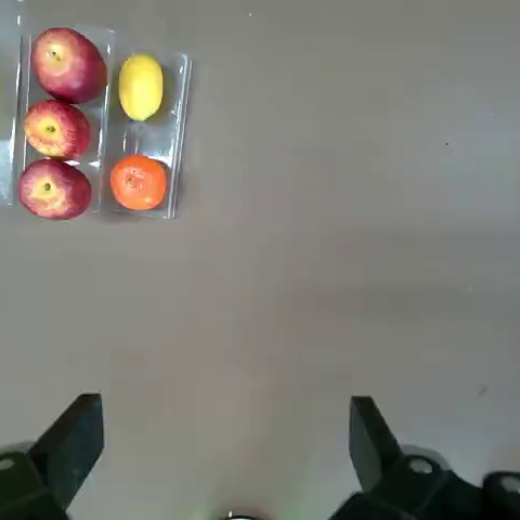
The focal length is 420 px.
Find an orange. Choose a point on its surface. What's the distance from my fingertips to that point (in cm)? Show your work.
Where the fingertips would meet: at (228, 402), depth ~ 15.6 cm
Orange: at (137, 178), depth ~ 55.9 cm
Forward = object depth - fingertip depth = 55.9 - 15.6 = 40.3 cm
Right of the fingertips ~ -14.3 cm
Down from the fingertips ~ -16.8 cm
Total distance = sqrt(forward**2 + right**2 + down**2) = sqrt(40.3**2 + (-14.3)**2 + (-16.8)**2) = 45.9 cm
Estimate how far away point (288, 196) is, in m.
0.631
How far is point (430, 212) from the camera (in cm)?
62.6
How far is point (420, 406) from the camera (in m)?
0.679
